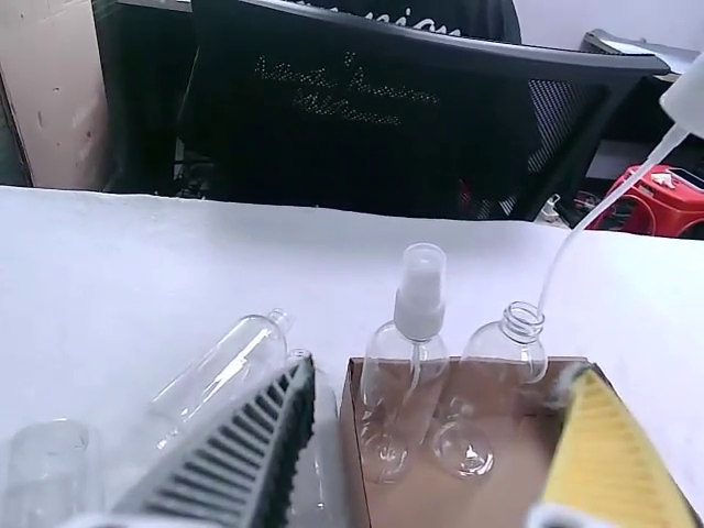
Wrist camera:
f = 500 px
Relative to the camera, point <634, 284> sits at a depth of 40.5 cm.
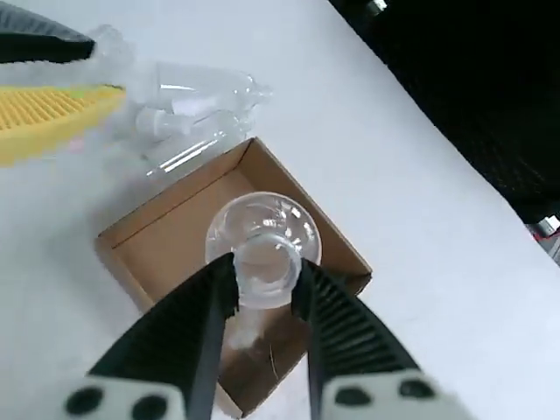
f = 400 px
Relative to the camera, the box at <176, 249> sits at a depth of 32.7 cm.
